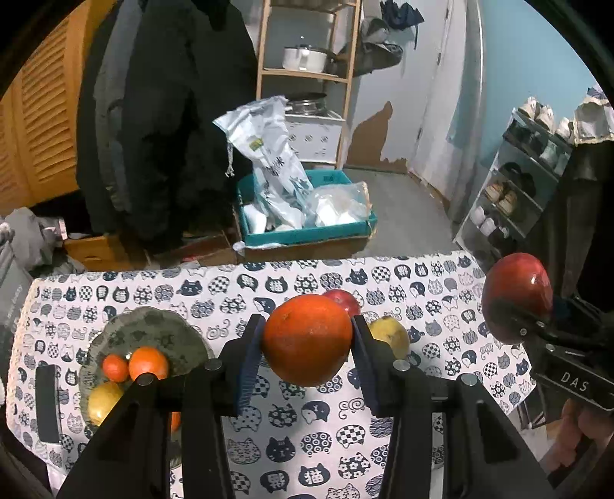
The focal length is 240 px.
### From where this photo was taken, how far away is the wooden shelf at pixel (307,74)?
[a] 120.7 cm
[b] 57.0 cm
[c] 255.5 cm
[d] 26.9 cm
b

### From where this photo was taken, how far away is the cat-print cloth at pixel (384,276)?
[a] 44.5 cm
[b] 27.0 cm
a

### From where this photo was taken, how far away is the yellow pear at pixel (390,336)?
[a] 60.9 cm
[b] 15.6 cm
[c] 7.9 cm
[d] 30.8 cm
d

### From where this photo was taken, how far away is the grey-green plate at pixel (165,326)?
[a] 55.9 cm
[b] 11.2 cm
[c] 32.7 cm
[d] 19.1 cm
c

### From where this photo was taken, how far away is point (249,212)?
[a] 7.5 cm
[b] 15.2 cm
[c] 62.2 cm
[d] 30.7 cm
c

### From where this photo was taken, how far away is point (141,259)?
[a] 78.6 cm
[b] 153.0 cm
[c] 40.4 cm
[d] 297.8 cm
a

### Find the depth of point (213,129).
[a] 47.3 cm
[b] 21.8 cm
[c] 32.1 cm
a

